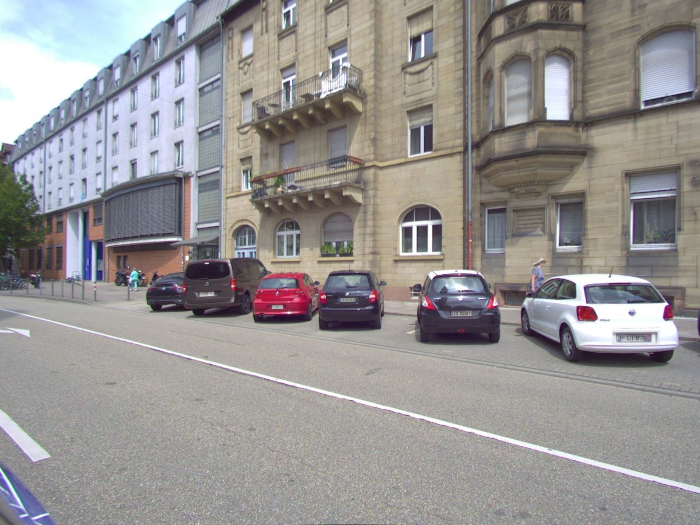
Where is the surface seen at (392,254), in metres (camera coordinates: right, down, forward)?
(1.68, -0.30, 17.27)

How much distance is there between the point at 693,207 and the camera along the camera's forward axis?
11034 mm

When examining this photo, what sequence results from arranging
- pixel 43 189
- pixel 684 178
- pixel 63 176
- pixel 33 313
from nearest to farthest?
pixel 684 178, pixel 33 313, pixel 63 176, pixel 43 189

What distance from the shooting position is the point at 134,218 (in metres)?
31.2

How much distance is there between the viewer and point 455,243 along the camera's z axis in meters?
15.4

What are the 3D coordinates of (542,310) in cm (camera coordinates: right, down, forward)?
(398, 96, 903)

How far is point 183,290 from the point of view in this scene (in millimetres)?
14155

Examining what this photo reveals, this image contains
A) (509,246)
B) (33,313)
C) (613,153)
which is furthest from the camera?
(33,313)

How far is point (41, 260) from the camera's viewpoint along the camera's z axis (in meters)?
50.7

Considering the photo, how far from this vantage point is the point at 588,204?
41.4 feet

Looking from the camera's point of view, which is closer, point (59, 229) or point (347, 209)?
point (347, 209)

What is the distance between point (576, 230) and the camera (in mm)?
13448

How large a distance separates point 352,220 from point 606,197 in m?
9.18

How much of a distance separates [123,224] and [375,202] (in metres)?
23.1

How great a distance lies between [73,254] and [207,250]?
2527cm

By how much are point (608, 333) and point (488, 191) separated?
8.46m

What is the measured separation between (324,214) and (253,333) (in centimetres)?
886

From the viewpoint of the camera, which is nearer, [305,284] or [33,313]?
[305,284]

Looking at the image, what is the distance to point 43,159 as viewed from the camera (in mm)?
50105

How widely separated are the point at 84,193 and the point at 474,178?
40.0m

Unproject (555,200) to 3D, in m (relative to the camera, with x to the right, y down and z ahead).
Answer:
(6.31, -1.84, 13.37)

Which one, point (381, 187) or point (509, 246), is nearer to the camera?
point (509, 246)

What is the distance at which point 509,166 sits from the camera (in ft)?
43.4
